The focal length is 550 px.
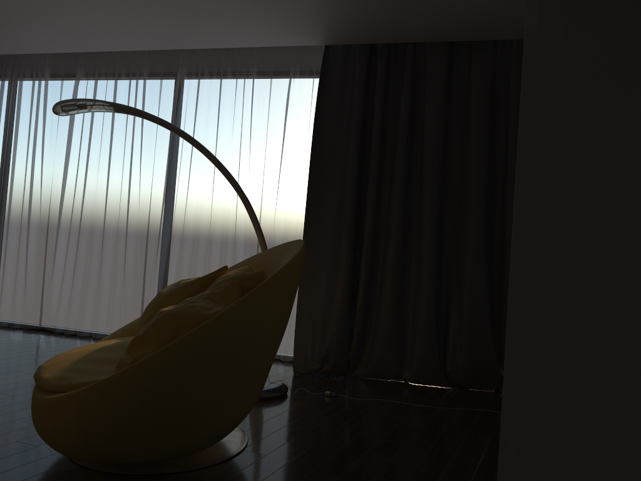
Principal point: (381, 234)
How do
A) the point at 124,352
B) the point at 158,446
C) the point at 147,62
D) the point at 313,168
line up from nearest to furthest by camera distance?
the point at 158,446, the point at 124,352, the point at 313,168, the point at 147,62

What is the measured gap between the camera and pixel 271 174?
15.6ft

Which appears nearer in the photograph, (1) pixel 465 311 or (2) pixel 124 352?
(2) pixel 124 352

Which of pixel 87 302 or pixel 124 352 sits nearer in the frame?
pixel 124 352

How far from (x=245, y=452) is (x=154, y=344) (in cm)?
77

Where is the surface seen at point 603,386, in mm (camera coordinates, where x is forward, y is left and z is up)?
(636, -257, -175)

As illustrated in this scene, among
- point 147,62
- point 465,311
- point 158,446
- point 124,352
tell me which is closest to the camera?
point 158,446

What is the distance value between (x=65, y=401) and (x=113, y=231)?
11.6ft

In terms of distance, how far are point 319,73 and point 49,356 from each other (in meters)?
3.10

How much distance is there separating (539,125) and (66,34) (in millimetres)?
4731

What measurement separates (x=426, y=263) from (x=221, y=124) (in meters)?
2.25

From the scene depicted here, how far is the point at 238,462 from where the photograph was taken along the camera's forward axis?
2420 mm

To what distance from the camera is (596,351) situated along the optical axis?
64cm

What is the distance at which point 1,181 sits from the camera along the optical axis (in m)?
5.45

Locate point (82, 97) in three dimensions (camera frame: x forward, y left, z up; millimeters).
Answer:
(5265, 2849, 1315)

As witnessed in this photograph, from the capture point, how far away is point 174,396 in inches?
77.0

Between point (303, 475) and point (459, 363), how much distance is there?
1928 millimetres

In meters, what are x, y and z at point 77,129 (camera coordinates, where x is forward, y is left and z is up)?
(5.24, 2.89, 1.00)

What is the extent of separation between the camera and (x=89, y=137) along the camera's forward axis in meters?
5.15

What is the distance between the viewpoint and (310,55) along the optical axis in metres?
4.73

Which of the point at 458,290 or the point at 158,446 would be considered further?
the point at 458,290

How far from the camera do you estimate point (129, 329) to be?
3.11 meters

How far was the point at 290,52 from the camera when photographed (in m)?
4.77
